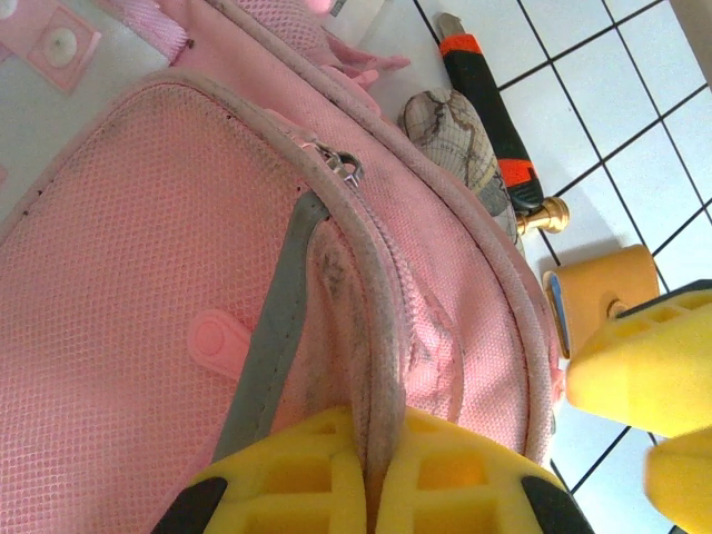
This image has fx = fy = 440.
Q1. What is the distance between the camera and the pink student bag at <145, 278> in millimetres? A rough figure will do.
A1. 127 millimetres

Q2. How do the tiled worktop at <601, 100> and pixel <387, 21> compare, which is closer to the camera?
A2. Pixel <387, 21>

Q3. Which one is closer to the lens, pixel <512, 320> or pixel <638, 33>, in this image?
A3. Pixel <512, 320>

Q4. how much further is pixel <546, 193> than pixel <197, 246> from the cam
I need it in millimetres. A rough figure will do.
A4. 242 millimetres

Q5. Can you tell if pixel <580, 243> is more than 760 millimetres away from the camera? Return a boolean.
A5. False

Q6. Could you work out the distance between the tiled worktop at <601, 100> and the pink student bag at <145, 278> in millimetres? A rough figure will do.
A6. 425 millimetres

Q7. camera to pixel <692, 434> distance pls
I need it in millimetres. A rough figure will do.
A7. 97 millimetres

